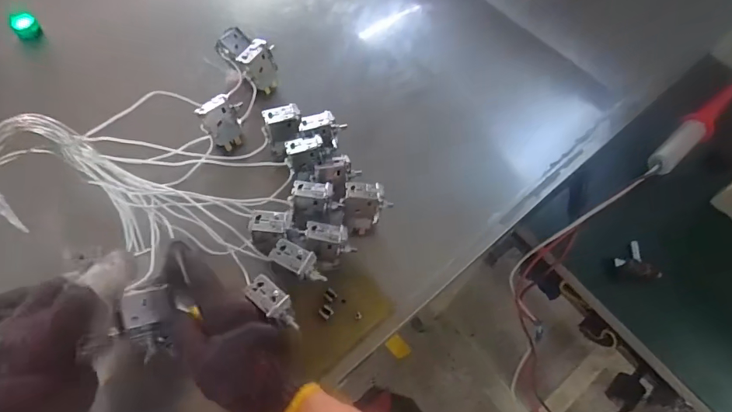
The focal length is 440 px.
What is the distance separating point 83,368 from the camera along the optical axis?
0.972 ft

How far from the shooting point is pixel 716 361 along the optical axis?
545 millimetres

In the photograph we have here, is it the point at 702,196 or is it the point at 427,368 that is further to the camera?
the point at 427,368

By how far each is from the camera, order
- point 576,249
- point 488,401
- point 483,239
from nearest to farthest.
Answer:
1. point 483,239
2. point 576,249
3. point 488,401

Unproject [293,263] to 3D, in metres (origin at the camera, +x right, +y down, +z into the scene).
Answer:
(-0.064, 0.051, 0.387)

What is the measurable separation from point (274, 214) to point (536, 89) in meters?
0.427

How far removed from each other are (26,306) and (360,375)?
1023mm

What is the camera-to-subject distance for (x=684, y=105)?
589 mm

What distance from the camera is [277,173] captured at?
1.719ft

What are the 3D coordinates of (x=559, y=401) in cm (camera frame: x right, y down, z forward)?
(47.4, 48.0, 108.4)

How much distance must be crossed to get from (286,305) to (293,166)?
0.581 feet

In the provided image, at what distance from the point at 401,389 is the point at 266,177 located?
36.14 inches

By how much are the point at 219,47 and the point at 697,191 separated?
2.212ft

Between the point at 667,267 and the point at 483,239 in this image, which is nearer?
the point at 483,239

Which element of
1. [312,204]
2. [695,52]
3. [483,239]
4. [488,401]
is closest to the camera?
[312,204]

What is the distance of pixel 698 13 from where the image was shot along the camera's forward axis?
1.798ft

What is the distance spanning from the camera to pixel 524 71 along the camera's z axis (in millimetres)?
644

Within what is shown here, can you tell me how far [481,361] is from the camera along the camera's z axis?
1196 mm

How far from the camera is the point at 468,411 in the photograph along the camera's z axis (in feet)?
3.857

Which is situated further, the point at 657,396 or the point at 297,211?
the point at 657,396

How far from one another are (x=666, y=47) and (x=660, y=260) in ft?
0.992

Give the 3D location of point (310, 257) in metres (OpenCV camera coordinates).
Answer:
(-0.049, 0.046, 0.392)

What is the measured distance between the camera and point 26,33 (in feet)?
1.935
